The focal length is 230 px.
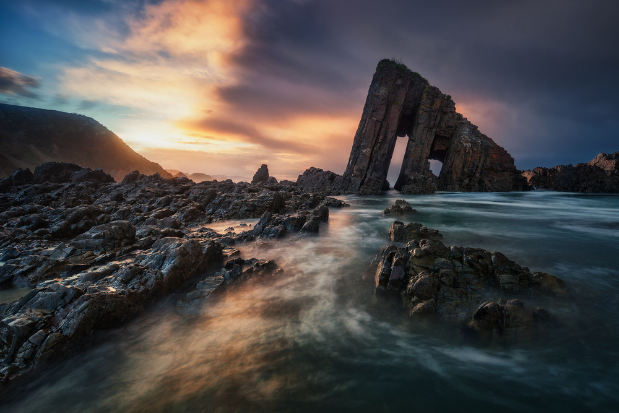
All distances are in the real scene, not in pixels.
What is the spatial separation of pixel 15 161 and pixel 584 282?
90.7 meters

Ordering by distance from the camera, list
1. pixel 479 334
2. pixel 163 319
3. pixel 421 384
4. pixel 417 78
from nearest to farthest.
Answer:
1. pixel 421 384
2. pixel 479 334
3. pixel 163 319
4. pixel 417 78

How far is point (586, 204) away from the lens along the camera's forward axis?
1942 centimetres

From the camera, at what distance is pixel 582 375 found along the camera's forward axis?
3172 millimetres

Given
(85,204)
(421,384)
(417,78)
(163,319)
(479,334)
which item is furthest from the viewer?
(417,78)

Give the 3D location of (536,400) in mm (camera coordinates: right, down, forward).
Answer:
(2799, 2391, 2871)

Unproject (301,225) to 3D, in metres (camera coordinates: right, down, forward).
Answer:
(-0.37, 0.92, 11.13)

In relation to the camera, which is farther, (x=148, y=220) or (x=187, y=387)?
(x=148, y=220)

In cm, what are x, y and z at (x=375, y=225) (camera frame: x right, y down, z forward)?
(342, 99, 1209)

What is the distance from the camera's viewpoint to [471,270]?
5457 millimetres

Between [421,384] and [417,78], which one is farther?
[417,78]

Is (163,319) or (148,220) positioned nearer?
(163,319)

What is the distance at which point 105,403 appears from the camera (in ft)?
9.81

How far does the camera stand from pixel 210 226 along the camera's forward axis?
41.8ft

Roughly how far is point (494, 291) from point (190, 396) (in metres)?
5.91

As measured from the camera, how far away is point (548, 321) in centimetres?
413

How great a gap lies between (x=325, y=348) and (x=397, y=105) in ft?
127

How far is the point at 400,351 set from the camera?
375 cm

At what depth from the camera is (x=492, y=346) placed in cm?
371

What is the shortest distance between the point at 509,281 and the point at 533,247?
14.2ft

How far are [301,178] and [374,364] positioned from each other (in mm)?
39704

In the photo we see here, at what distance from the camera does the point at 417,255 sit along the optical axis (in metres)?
5.71

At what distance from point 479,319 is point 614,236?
10.0 m
